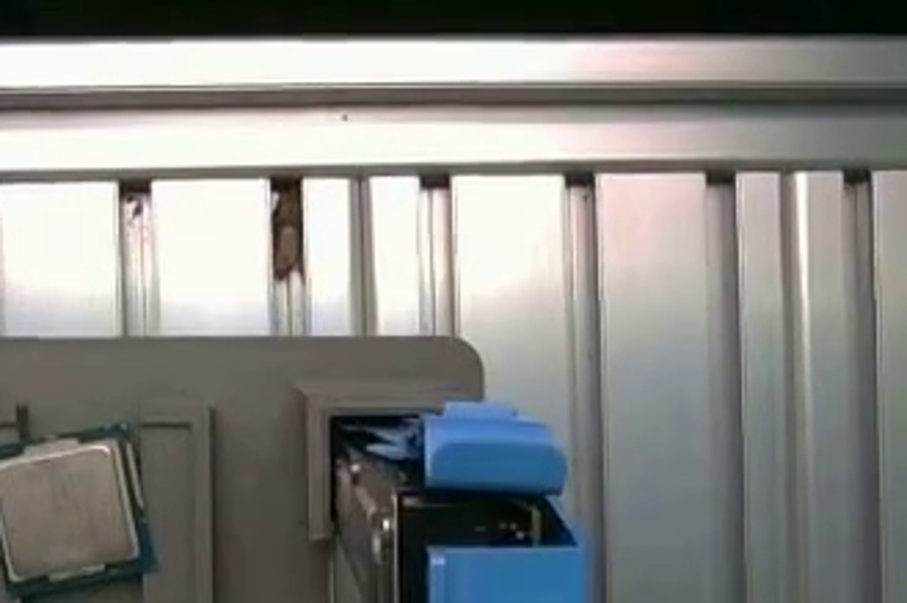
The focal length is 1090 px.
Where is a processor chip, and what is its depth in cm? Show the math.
Position in the image: (70, 524)
Endpoints: (55, 439), (81, 585)
Size in the image = sqrt((81 - 55)^2 + (585 - 439)^2) = 148 px
Physical size: about 3.8 cm
Distance = focal length * physical size / size in the image = 1090 * 3.8 / 148 = 28.0 cm
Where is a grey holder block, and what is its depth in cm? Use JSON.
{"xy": [175, 428], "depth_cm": 27.9}
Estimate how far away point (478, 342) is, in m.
0.302
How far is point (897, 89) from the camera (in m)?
0.307
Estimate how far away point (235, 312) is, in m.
0.294
